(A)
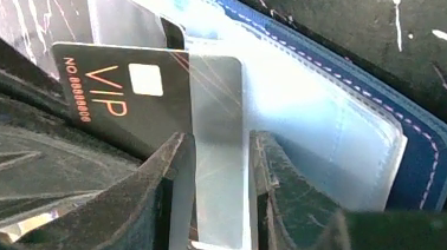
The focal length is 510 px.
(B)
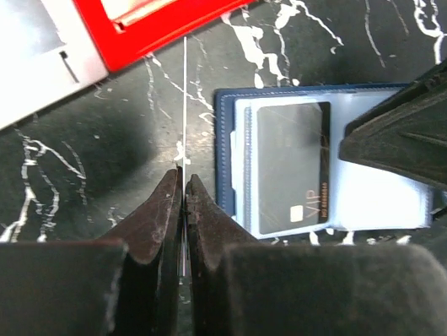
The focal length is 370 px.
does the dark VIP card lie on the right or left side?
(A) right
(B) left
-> A
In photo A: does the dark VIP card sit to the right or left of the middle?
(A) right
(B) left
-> B
